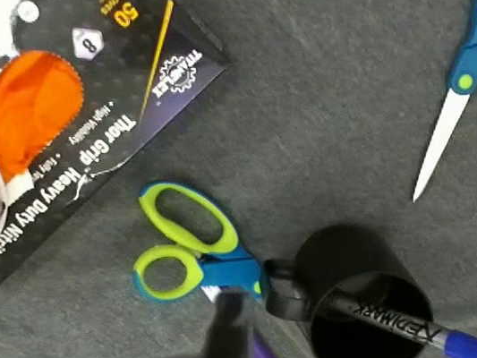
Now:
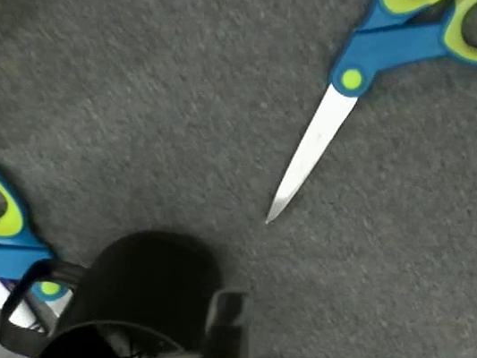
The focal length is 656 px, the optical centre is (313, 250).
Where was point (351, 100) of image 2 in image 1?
[465, 97]
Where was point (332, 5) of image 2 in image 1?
[443, 34]
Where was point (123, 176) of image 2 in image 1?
[306, 188]
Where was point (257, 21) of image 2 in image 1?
[393, 55]
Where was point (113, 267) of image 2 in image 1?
[330, 248]
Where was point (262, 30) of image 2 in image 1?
[397, 61]
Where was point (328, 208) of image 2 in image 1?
[455, 181]
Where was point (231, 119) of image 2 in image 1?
[380, 129]
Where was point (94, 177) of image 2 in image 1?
[284, 194]
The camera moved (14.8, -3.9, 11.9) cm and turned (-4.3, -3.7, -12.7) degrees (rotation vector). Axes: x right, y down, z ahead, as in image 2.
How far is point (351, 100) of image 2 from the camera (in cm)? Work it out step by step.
Same point in image 1: (465, 97)
Lens distortion: small
Without the rotation = (465, 97) rotated by (4.3, 3.7, 12.7) degrees = (550, 85)
Parallax in x = 550 - 351 = 199 px
Pixels from centre = 550 - 313 = 237 px
Depth = (focal length * move right - pixels from centre * move ahead) / parallax = (656 * 14.8 - 237 * 11.9) / 199 = (9708.8 - 2820.3) / 199 = 6888.5 / 199 = 34.6 cm
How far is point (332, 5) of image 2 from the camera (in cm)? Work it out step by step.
Same point in image 1: (443, 34)
Lens distortion: small
Without the rotation = (443, 34) rotated by (4.3, 3.7, 12.7) degrees = (544, 15)
Parallax in x = 544 - 332 = 212 px
Pixels from centre = 544 - 313 = 231 px
Depth = (focal length * move right - pixels from centre * move ahead) / parallax = (656 * 14.8 - 231 * 11.9) / 212 = (9708.8 - 2748.9) / 212 = 6959.9 / 212 = 32.8 cm
